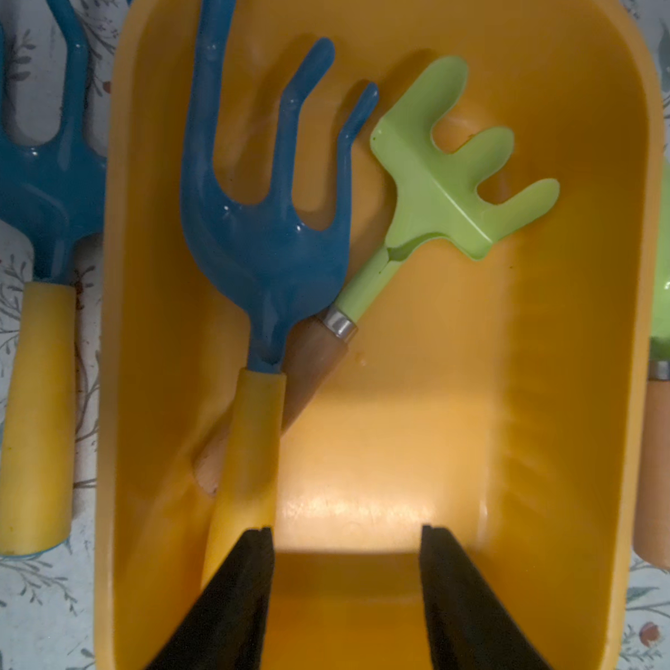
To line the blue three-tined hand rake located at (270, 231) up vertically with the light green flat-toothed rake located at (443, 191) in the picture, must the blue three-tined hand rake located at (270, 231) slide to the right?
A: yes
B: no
A
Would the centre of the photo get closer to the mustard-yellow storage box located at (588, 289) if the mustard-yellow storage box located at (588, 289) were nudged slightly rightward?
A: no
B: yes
A
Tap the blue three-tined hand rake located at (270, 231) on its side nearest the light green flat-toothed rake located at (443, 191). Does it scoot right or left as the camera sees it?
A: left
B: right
A
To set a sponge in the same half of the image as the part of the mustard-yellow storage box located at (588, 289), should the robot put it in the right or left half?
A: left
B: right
B
